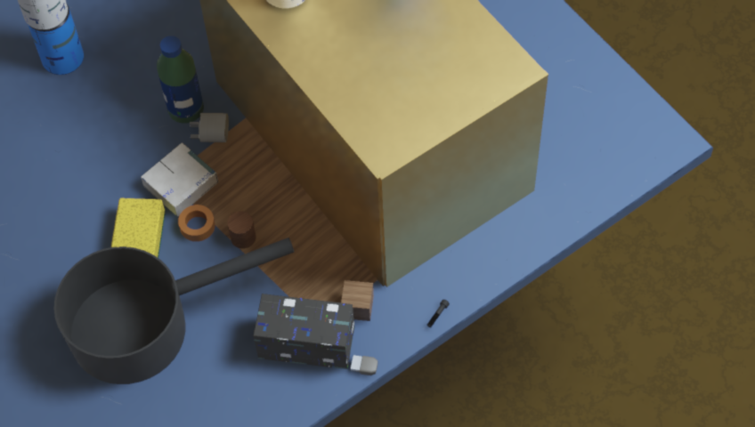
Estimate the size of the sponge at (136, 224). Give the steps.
Real size ≈ 6.9 cm
Edges: (116, 221), (162, 229)
Size in the image = √((162 - 116)² + (229 - 221)²) = 47 px
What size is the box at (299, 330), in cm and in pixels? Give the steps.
Real size ≈ 13.2 cm
Edges: (256, 325), (351, 337)
Size in the image = √((351 - 256)² + (337 - 325)²) = 96 px
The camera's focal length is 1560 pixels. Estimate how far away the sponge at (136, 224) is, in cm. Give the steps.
Depth = focal length × real size / size in the image = 1560 × 6.9 / 47 = 229.0 cm
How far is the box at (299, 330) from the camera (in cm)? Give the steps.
Depth = focal length × real size / size in the image = 1560 × 13.2 / 96 = 214.5 cm
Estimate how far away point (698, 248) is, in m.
3.230
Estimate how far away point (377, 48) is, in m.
2.078
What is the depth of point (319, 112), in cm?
203.9
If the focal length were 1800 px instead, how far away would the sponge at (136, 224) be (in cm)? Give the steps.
Depth = focal length × real size / size in the image = 1800 × 6.9 / 47 = 264.3 cm
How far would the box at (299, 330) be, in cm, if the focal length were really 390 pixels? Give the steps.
Depth = focal length × real size / size in the image = 390 × 13.2 / 96 = 53.6 cm
